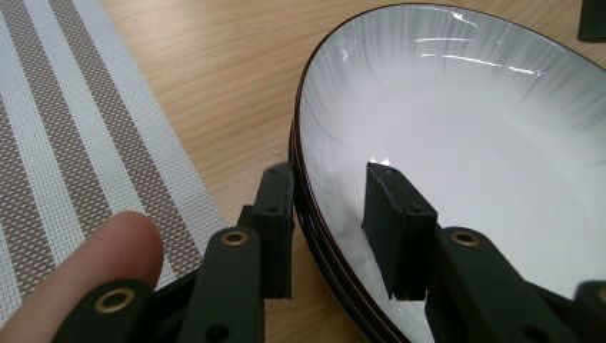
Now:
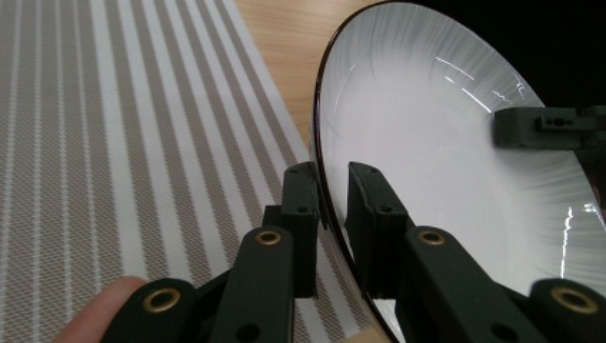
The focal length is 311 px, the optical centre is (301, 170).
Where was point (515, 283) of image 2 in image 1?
[408, 170]
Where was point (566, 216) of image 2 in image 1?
out of view
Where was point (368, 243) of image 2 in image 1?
on the gripper
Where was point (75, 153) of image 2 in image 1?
out of view
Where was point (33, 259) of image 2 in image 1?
out of view
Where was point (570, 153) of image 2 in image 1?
out of view
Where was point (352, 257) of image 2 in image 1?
on the gripper
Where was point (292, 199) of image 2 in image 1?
on the gripper
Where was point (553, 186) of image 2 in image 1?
out of view
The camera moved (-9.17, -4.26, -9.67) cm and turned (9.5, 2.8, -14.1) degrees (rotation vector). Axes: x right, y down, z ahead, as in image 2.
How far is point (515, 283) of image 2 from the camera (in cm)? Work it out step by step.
Same point in image 1: (408, 170)
Lens distortion: small
Corrected for the turn = (408, 170) rotated by (-9.5, -2.8, 14.1) degrees = (384, 246)
Disparity in x = 384 − 515 = -131 px
Pixels from centre = 384 − 301 = 83 px
Depth = (focal length × move right − pixels from centre × move ahead) ÷ disparity = (311 × (-9.17) − 83 × (-9.67)) ÷ (-131) = (-2851.87 − (-802.61)) ÷ (-131) = -2049.26 ÷ (-131) = 15.6 cm
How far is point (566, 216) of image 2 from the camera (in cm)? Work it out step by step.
Same point in image 1: out of view, so can't triangulate
Depth by eye ≈ 16.6 cm
